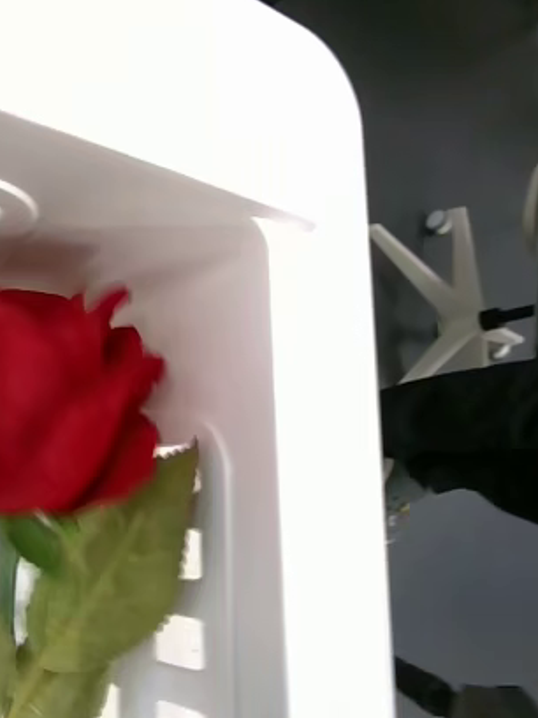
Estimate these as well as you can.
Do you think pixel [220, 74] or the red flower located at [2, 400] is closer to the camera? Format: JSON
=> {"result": "red flower located at [2, 400]"}
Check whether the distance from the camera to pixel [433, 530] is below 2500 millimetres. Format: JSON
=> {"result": true}
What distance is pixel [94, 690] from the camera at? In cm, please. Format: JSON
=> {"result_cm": 20.5}
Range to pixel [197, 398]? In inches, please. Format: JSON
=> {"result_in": 8.1}
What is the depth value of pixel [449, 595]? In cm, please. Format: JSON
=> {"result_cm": 179.7}
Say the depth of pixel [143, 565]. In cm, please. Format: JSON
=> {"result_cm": 19.6}
